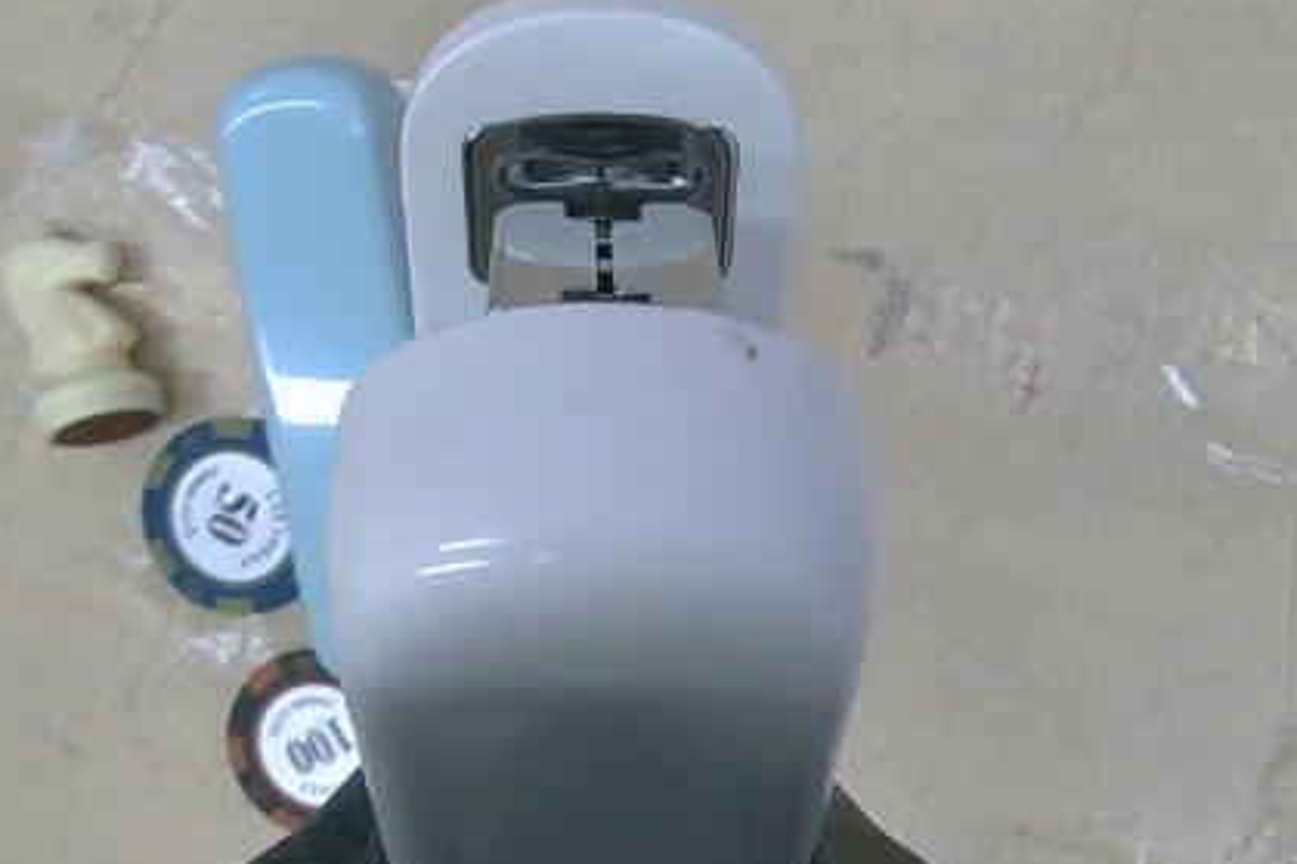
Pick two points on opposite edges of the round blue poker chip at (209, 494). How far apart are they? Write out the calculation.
Real size ≈ 3.8 cm
Edges: (196, 421), (230, 610)
Size in the image = √((230 − 196)² + (610 − 421)²) = 192 px
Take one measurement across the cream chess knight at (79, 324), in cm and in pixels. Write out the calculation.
Real size ≈ 4.0 cm
Edges: (59, 240), (108, 442)
Size in the image = √((108 − 59)² + (442 − 240)²) = 208 px
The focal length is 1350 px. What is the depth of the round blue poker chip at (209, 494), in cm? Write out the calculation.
Distance = focal length × real size / size in the image = 1350 × 3.8 / 192 = 26.7 cm
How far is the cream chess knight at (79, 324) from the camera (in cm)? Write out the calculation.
Distance = focal length × real size / size in the image = 1350 × 4.0 / 208 = 26.0 cm
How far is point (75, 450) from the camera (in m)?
0.273
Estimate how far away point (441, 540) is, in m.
0.063
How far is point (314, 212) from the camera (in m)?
0.206
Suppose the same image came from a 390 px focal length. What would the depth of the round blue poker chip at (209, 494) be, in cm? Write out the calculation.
Distance = focal length × real size / size in the image = 390 × 3.8 / 192 = 7.7 cm
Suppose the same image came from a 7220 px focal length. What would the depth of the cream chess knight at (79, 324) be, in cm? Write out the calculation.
Distance = focal length × real size / size in the image = 7220 × 4.0 / 208 = 138.8 cm
